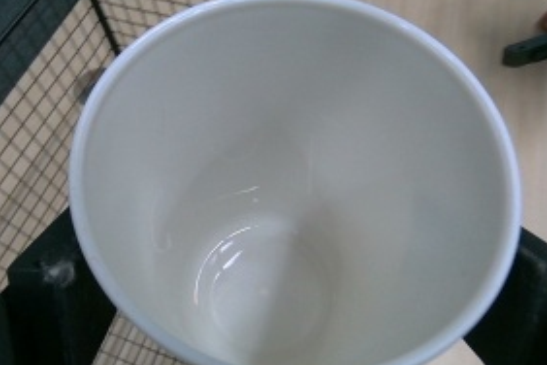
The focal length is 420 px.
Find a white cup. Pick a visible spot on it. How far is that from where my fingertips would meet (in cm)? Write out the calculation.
Where the fingertips would meet: pixel (274, 208), depth ≈ 11.2 cm
White cup: pixel (291, 195), depth ≈ 12.1 cm
Ahead = object depth - fingertip depth = 12.1 - 11.2 = 0.9 cm
Right of the fingertips ≈ 0.6 cm
Down from the fingertips ≈ -0.3 cm
Total distance = sqrt(ahead^2 + right^2 + down^2) = sqrt(0.9^2 + 0.6^2 + (-0.3)^2) = 1.1 cm
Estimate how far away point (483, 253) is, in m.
0.06
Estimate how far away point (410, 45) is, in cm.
6.7
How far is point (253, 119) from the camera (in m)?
0.09
